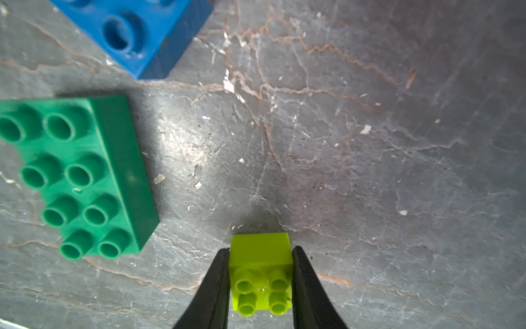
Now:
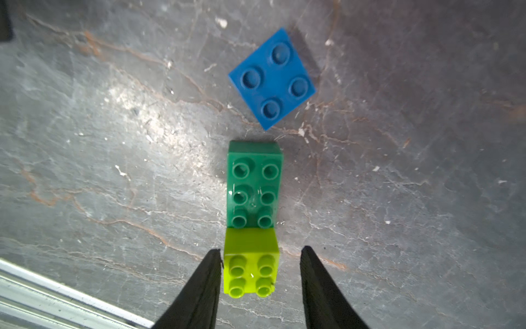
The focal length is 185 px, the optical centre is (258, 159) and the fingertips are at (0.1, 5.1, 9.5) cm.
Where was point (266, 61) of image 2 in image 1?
out of view
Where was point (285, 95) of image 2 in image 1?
[146, 6]
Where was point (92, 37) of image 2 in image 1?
out of view
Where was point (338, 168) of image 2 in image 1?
[302, 136]
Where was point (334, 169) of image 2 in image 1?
[297, 138]
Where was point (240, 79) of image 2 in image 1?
out of view
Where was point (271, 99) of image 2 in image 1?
[113, 14]
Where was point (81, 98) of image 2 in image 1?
out of view
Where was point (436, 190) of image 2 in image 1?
[479, 153]
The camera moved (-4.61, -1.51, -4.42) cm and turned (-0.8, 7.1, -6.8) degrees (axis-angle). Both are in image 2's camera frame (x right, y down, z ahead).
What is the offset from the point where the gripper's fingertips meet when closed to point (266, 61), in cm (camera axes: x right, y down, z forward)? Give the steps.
Same point in image 1: out of view, so can't triangulate
Depth ≈ 8.4 cm
Right of the camera ≈ 0.4 cm
Down from the camera ≈ -4.2 cm
Offset = (right, down, depth) - fingertips = (0.4, -4.2, 8.4) - (0.1, 5.1, 9.5) = (0.3, -9.3, -1.1) cm
Would closing now pinch that exact spot? no
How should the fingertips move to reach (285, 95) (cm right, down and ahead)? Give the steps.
Same point in image 1: (146, 6)
Lens distortion: small
Corrected for the turn = (146, 6) rotated by (0.8, -7.1, 6.8) degrees = (132, -26)
Disparity in x = 132 - 285 = -153 px
Pixels from centre = 132 - 258 = -126 px
Depth = (focal length * move right - pixels from centre * move ahead) / disparity = (185 * (-4.61) - (-126) * (-4.42)) / (-153) = (-852.85 - 556.92) / (-153) = -1409.77 / (-153) = 9.2 cm
Right of the camera ≈ 1.4 cm
Down from the camera ≈ -3.0 cm
Offset = (right, down, depth) - fingertips = (1.4, -3.0, 9.2) - (0.1, 5.1, 9.5) = (1.3, -8.1, -0.3) cm
Would closing now pinch that exact spot? no
